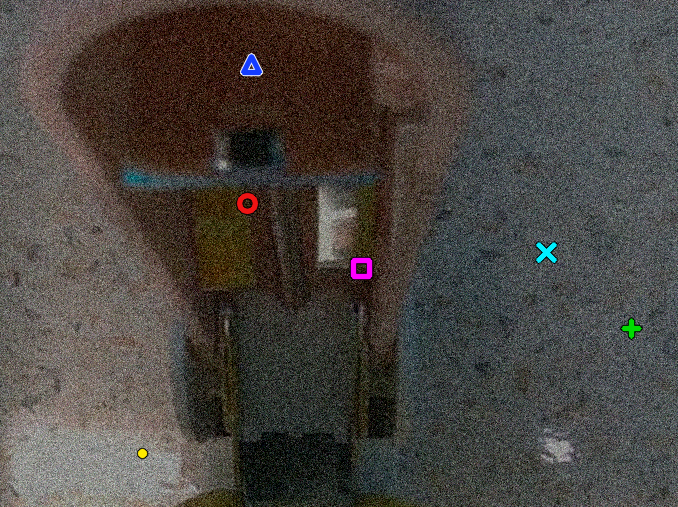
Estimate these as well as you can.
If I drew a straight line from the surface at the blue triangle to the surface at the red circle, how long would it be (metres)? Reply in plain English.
Somewhere around 0.021 meters.
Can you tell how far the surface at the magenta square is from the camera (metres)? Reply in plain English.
About 0.073 meters.
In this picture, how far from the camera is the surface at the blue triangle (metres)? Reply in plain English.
The camera is 0.047 meters from the surface at the blue triangle.
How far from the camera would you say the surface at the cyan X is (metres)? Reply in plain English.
Depth: 0.100 meters.
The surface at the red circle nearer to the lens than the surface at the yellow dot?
yes
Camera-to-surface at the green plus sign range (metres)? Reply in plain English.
The depth is 0.102 meters.
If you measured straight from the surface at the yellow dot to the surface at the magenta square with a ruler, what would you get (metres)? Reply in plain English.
0.055 meters or so.
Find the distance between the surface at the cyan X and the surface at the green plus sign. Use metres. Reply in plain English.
~0.016 meters
